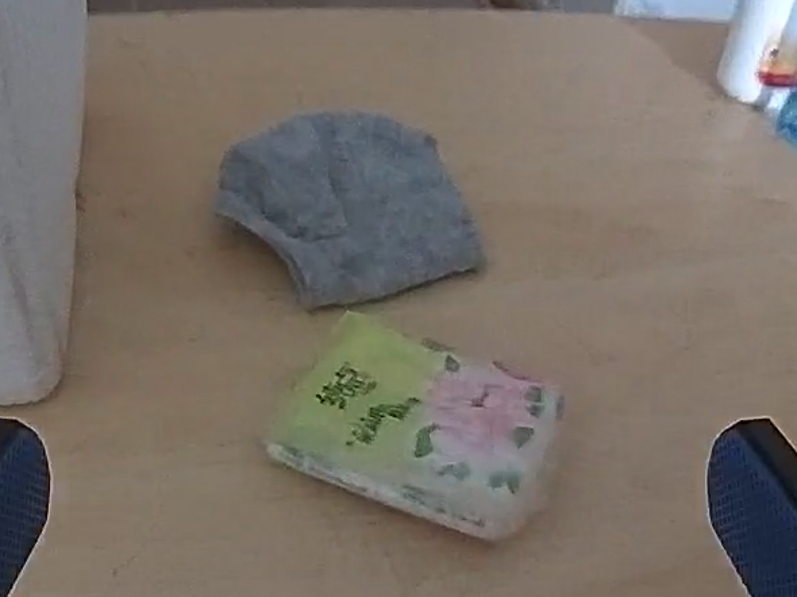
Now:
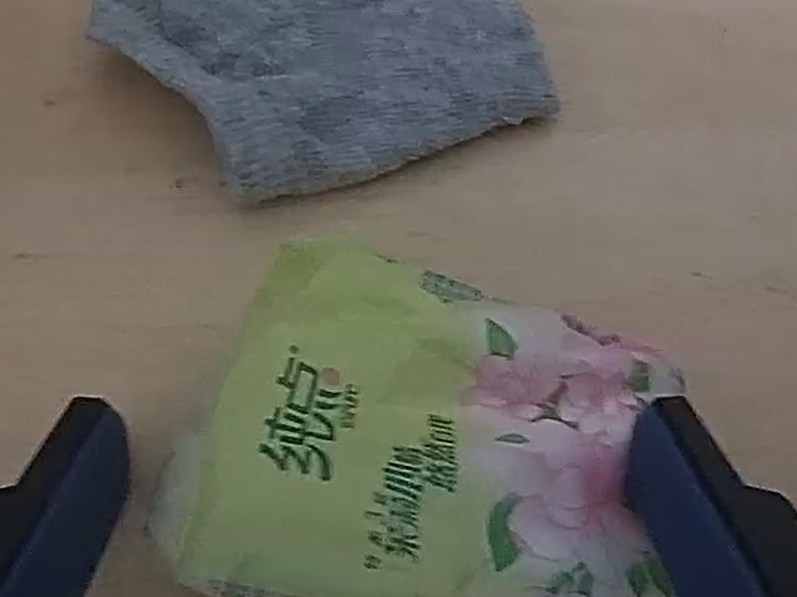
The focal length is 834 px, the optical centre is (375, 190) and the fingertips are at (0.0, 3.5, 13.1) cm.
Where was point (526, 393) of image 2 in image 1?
[464, 393]
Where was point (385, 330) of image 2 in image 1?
[391, 358]
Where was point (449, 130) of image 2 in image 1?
[423, 273]
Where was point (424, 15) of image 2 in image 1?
[409, 210]
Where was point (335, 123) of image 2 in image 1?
[360, 267]
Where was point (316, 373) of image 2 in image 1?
[356, 372]
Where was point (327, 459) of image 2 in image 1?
[359, 413]
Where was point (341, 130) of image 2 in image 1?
[363, 271]
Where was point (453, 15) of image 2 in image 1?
[426, 211]
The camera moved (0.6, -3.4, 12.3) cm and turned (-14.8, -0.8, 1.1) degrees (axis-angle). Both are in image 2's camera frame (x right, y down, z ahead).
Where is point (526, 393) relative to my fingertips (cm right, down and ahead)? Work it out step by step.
Match in image 1: (464, 393)
Lens distortion: small
With the camera's turn undone = (464, 393) rotated by (14.8, 0.8, -1.1) degrees = (475, 172)
Shift in y = 172 − 393 = -221 px
Pixels from centre = 172 − 190 = -18 px
Depth = (focal length × move down − pixels from centre × move ahead) ÷ shift = (834 × (-3.4) − (-18) × 12.3) ÷ (-221) = (-2835.6 − (-221.4)) ÷ (-221) = -2614.2 ÷ (-221) = 11.8 cm
Right of the camera = (x − centre x) × depth ÷ focal length = (526 − 375) × 11.8 ÷ 834 = 2.1 cm
Down from the camera = (y − centre y) × depth ÷ focal length = (393 − 190) × 11.8 ÷ 834 = 2.9 cm
Offset = (right, down, depth) − fingertips = (2.1, 2.9, 11.8) − (0.0, 3.5, 13.1) = (2.1, -0.6, -1.3) cm
If I closed now, would that point be between the fingertips? maybe
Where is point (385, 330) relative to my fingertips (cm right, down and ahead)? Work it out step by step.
Match in image 1: (391, 358)
Lens distortion: small
With the camera's turn undone = (391, 358) rotated by (14.8, 0.8, -1.1) degrees = (403, 140)
Shift in y = 140 − 330 = -190 px
Pixels from centre = 140 − 190 = -50 px
Depth = (focal length × move down − pixels from centre × move ahead) ÷ shift = (834 × (-3.4) − (-50) × 12.3) ÷ (-190) = (-2835.6 − (-615)) ÷ (-190) = -2220.6 ÷ (-190) = 11.7 cm
Right of the camera = (x − centre x) × depth ÷ focal length = (385 − 375) × 11.7 ÷ 834 = 0.1 cm
Down from the camera = (y − centre y) × depth ÷ focal length = (330 − 190) × 11.7 ÷ 834 = 2.0 cm
Offset = (right, down, depth) − fingertips = (0.1, 2.0, 11.7) − (0.0, 3.5, 13.1) = (0.1, -1.5, -1.4) cm
If I closed now, would that point be between the fingertips? maybe
